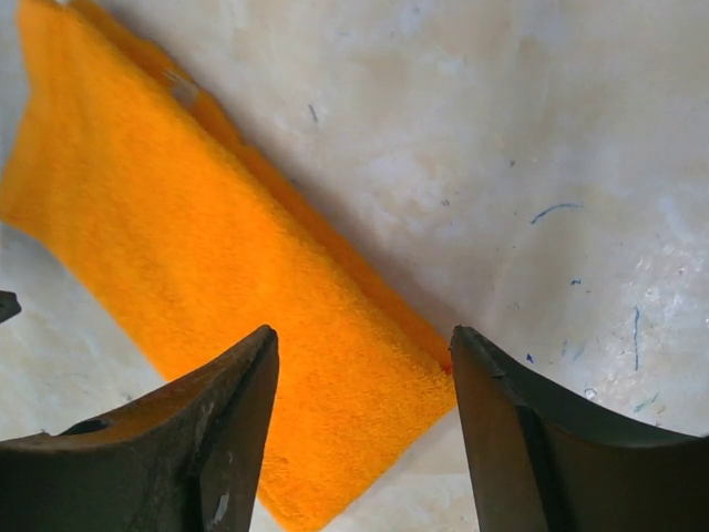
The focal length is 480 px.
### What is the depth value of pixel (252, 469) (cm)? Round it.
12 centimeters, roughly.

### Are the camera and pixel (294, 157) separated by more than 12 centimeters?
Yes.

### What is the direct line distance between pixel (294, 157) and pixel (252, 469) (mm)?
approx 132 millimeters

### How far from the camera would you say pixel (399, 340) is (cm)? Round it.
About 19 centimeters.

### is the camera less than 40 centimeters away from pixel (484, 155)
Yes.

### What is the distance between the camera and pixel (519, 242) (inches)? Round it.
About 7 inches from the camera.

